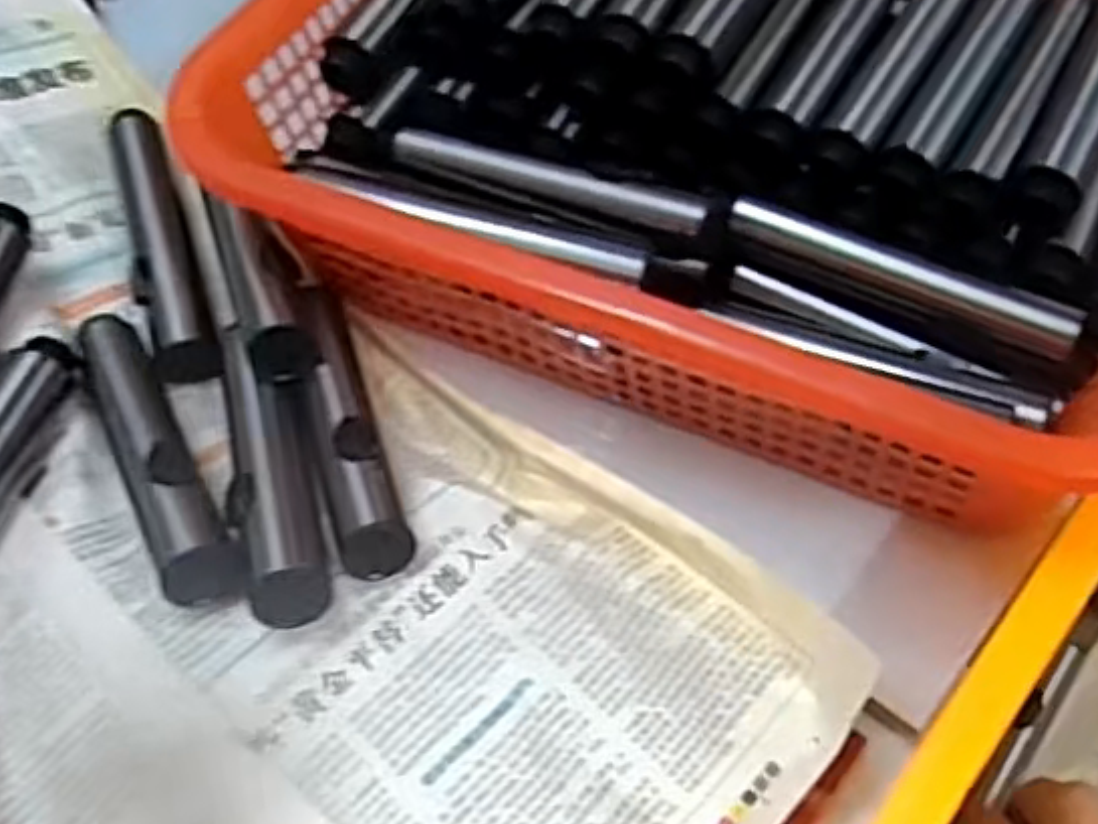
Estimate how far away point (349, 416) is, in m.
0.418
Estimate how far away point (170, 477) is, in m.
0.414
